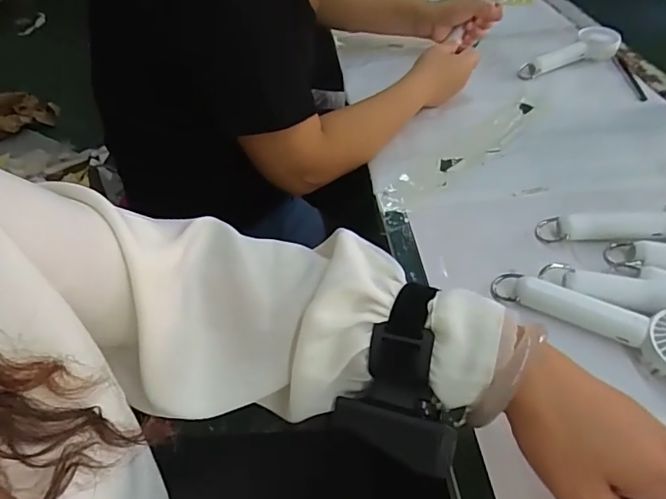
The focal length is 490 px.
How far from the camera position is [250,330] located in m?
0.299

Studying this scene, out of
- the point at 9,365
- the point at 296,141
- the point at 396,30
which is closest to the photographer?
the point at 9,365

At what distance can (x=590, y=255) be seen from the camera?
18.28 inches

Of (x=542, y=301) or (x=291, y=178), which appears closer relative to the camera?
(x=542, y=301)

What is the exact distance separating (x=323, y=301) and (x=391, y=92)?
1.188 ft

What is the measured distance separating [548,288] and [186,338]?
287 millimetres

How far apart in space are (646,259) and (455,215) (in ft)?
0.543

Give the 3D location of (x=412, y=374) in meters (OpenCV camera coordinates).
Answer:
(0.045, 0.071, 0.290)

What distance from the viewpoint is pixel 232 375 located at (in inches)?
12.27

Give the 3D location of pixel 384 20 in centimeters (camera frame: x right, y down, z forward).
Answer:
(7.9, -35.9, 73.8)

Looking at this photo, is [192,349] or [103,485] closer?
[103,485]

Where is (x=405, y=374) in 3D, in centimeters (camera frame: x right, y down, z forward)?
(4.1, 7.2, 29.1)

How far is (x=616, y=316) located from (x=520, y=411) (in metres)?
0.172

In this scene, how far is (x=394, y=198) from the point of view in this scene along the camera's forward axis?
52.2cm

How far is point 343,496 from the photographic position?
0.504 metres

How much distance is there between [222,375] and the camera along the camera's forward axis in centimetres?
31.1

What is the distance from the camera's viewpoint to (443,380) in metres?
0.277

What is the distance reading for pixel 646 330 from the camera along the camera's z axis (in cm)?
37.8

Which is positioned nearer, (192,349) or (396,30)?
(192,349)

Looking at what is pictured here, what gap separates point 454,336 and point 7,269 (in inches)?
8.74

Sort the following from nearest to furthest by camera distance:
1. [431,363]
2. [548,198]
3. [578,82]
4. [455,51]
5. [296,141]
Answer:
[431,363] → [296,141] → [548,198] → [455,51] → [578,82]

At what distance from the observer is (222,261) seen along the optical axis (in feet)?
1.008

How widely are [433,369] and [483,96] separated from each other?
1.597ft
